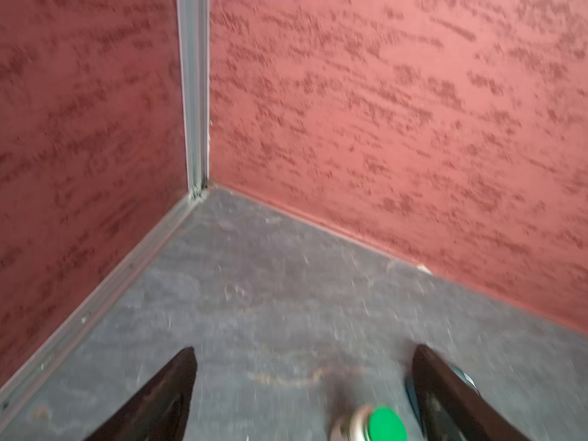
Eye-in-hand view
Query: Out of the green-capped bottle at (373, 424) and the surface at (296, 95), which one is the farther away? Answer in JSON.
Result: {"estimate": "surface at (296, 95)"}
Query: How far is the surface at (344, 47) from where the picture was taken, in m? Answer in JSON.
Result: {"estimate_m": 0.366}
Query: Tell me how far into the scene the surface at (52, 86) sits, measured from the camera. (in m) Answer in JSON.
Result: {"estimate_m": 0.254}
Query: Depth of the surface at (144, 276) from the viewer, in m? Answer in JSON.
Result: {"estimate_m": 0.400}
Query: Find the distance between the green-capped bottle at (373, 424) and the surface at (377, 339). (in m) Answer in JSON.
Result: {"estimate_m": 0.186}
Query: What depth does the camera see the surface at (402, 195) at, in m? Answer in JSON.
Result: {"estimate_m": 0.484}
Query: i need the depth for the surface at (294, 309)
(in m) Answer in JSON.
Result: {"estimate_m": 0.425}
